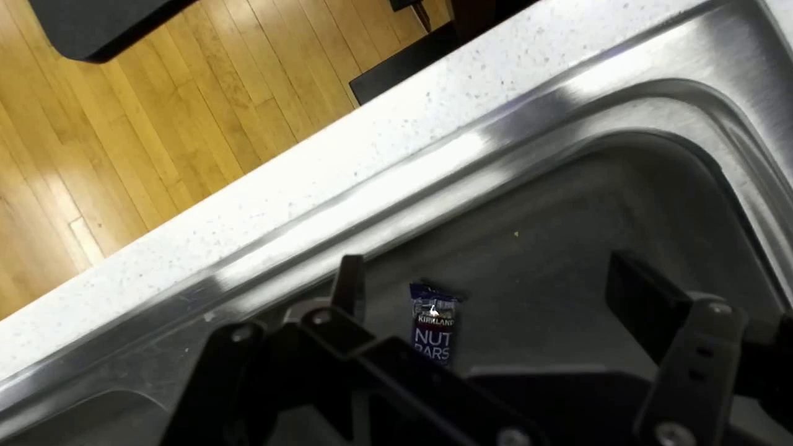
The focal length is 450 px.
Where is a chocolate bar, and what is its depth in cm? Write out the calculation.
Pixel: (435, 324)
Edges: (413, 320), (455, 326)
Span in the image = √((455 − 413)² + (326 − 320)²) = 42 px
True span ≈ 3.8 cm
Depth = focal length × true span / span in the image = 450 × 3.8 / 42 = 40.7 cm
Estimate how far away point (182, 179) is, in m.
1.293
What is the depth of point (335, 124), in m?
0.270
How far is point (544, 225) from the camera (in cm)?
37.5
